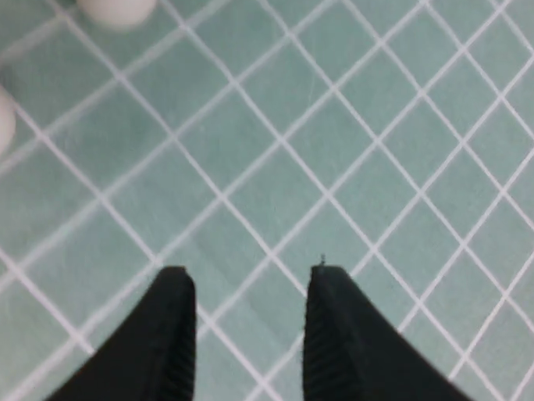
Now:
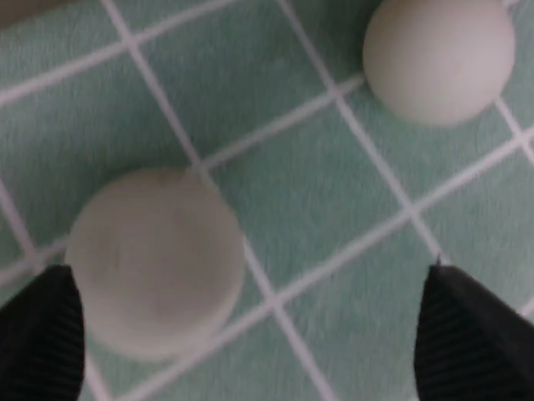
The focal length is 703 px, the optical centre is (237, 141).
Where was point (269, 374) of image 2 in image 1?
[45, 177]
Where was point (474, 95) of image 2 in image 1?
[138, 4]
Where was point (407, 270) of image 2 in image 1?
[121, 111]
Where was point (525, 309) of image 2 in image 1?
[195, 122]
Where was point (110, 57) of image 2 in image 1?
out of view
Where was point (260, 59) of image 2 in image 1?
[10, 0]
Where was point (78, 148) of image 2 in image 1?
out of view
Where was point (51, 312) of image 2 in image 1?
on the gripper
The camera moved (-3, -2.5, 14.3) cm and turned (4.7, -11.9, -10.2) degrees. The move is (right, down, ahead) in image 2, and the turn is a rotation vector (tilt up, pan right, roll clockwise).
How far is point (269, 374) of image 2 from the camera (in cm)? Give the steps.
In image 1: (45, 177)
Lens distortion: small
Without the rotation = (45, 177) rotated by (-4.7, 11.9, 10.2) degrees = (186, 212)
Parallax in y = 212 − 374 = -162 px
Pixels from centre = 212 − 141 = 71 px
Depth = (focal length × move down − pixels from centre × move ahead) / parallax = (703 × (-2.5) − 71 × 14.3) / (-162) = (-1757.5 − 1015.3) / (-162) = -2772.8 / (-162) = 17.1 cm
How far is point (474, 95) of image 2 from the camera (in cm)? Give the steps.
In image 1: (138, 4)
Lens distortion: small
Without the rotation = (138, 4) rotated by (-4.7, 11.9, 10.2) degrees = (305, 61)
Parallax in x = 305 − 474 = -169 px
Pixels from centre = 305 − 237 = 68 px
Depth = (focal length × move right − pixels from centre × move ahead) / parallax = (703 × (-3) − 68 × 14.3) / (-169) = (-2109 − 972.4) / (-169) = -3081.4 / (-169) = 18.2 cm
